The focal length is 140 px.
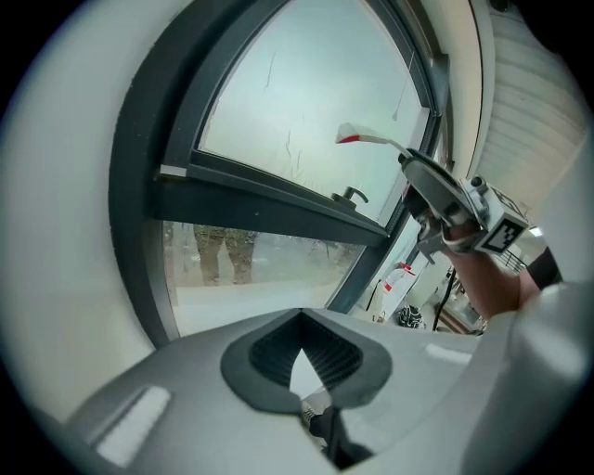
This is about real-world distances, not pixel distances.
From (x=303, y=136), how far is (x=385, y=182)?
47.4 cm

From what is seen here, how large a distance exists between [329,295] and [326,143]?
0.935m

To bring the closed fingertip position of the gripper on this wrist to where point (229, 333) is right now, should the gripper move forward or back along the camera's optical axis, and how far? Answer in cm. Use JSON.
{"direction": "back", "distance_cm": 4.5}

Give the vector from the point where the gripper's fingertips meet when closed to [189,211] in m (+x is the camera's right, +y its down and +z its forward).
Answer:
(-0.169, -0.094, 0.064)

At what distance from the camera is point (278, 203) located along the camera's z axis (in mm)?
254

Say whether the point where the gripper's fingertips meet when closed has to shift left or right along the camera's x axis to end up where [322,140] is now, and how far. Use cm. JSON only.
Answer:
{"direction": "right", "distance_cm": 5.0}

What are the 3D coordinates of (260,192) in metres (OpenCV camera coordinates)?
(-0.062, -0.075, 0.216)

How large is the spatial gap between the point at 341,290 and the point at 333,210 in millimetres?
707

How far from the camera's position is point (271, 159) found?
0.263 meters

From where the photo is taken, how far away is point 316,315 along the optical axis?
0.092 metres

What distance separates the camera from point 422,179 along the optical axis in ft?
0.388

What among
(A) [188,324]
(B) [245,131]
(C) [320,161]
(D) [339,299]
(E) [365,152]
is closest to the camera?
(B) [245,131]

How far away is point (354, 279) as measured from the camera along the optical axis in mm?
820

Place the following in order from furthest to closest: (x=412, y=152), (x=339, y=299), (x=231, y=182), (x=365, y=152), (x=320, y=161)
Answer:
1. (x=339, y=299)
2. (x=365, y=152)
3. (x=320, y=161)
4. (x=231, y=182)
5. (x=412, y=152)

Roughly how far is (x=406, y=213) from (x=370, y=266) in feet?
1.148

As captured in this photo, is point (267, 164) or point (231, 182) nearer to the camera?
point (231, 182)

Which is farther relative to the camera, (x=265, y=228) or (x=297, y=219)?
(x=297, y=219)

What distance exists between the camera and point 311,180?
0.338 meters

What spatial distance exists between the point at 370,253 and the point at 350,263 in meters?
0.142

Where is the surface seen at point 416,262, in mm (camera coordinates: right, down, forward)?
(2547, 511, 2493)

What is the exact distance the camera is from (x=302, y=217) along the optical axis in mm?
303

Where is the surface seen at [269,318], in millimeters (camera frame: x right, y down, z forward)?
(-20, 55, 88)

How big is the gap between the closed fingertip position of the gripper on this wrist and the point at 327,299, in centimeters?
97.5

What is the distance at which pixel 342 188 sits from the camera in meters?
0.411

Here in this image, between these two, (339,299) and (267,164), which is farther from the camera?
(339,299)

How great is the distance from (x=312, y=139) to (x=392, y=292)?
165.9 centimetres

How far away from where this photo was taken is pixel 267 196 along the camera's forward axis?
0.745 ft
